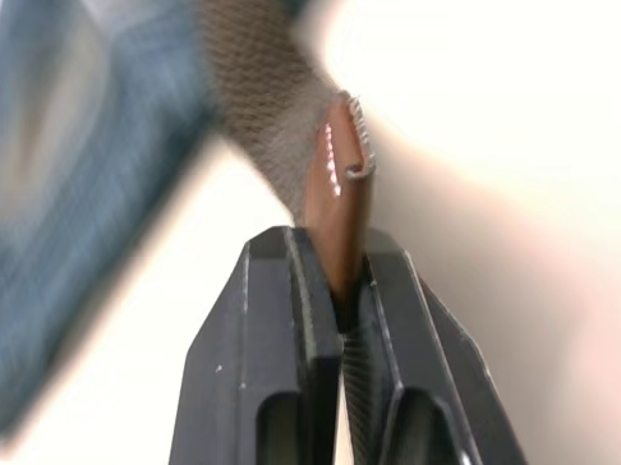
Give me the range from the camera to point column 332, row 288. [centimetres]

7.0

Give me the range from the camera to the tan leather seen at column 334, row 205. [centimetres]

6.6

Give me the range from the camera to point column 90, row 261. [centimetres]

20.6

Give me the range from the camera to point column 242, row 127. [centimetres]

12.4

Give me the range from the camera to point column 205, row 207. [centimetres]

17.4

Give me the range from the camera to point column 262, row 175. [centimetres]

12.0

